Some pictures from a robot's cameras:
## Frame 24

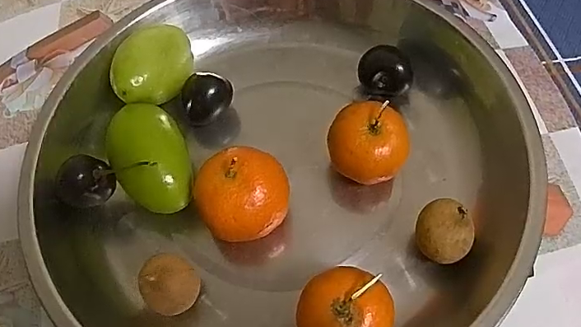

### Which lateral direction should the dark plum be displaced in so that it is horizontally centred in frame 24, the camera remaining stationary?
right

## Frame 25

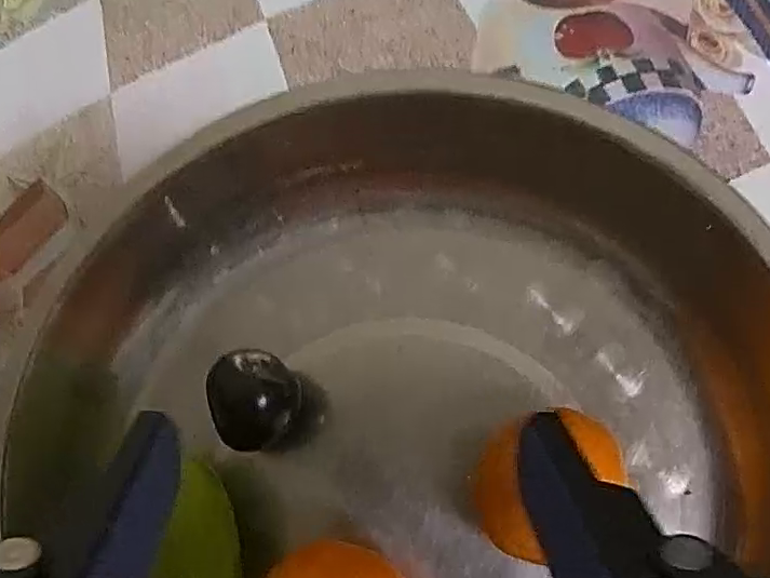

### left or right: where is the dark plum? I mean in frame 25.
left

